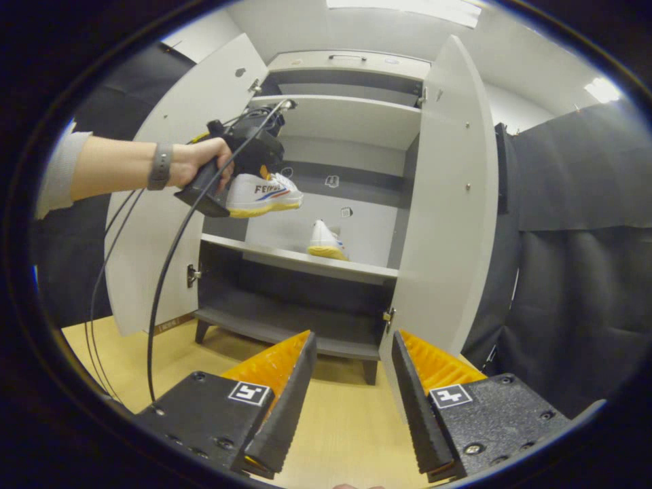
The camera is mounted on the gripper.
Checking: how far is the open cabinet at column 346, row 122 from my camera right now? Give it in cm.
55.2 cm
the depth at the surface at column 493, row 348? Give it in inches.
32.0 in
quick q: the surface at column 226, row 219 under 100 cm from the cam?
yep
